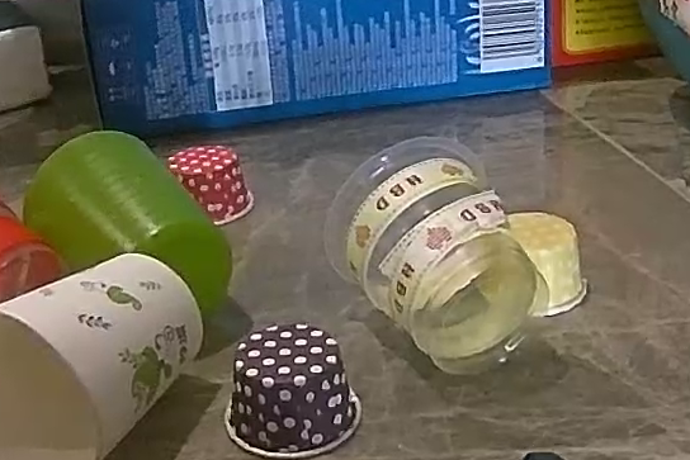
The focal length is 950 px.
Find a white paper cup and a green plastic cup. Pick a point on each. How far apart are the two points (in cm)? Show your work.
White paper cup: at (53, 375), depth: about 29.8 cm
Green plastic cup: at (103, 198), depth: about 39.3 cm
Offset in the image plane: about 6.0 cm
Depth offset = 39.3 - 29.8 = 9.5 cm
Total distance = sqrt(offset in the image plane^2 + depth offset^2) = sqrt(6.0^2 + 9.5^2) = 11.2 cm
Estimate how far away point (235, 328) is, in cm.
40.3
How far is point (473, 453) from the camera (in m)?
0.312
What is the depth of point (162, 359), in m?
0.333
